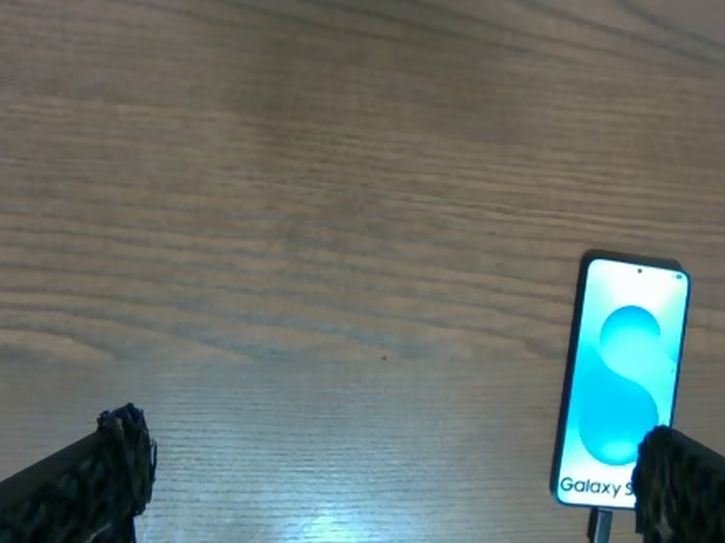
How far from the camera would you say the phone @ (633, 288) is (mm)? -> 342 mm
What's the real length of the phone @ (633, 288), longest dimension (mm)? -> 162 mm
